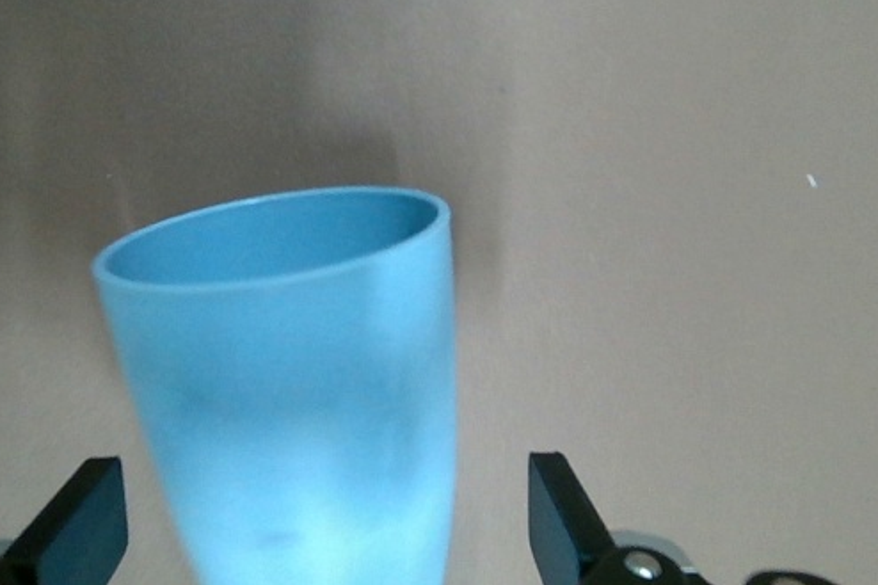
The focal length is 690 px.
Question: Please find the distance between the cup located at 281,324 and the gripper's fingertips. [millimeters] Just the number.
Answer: 52

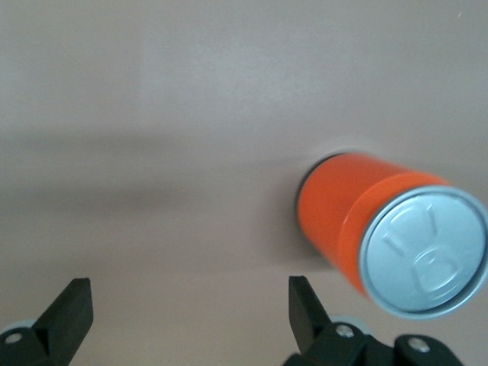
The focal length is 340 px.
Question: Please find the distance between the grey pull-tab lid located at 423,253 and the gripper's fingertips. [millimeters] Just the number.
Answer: 344

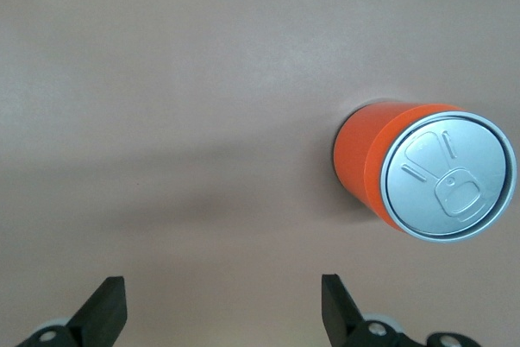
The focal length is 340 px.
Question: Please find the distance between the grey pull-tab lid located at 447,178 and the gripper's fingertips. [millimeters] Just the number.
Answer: 353

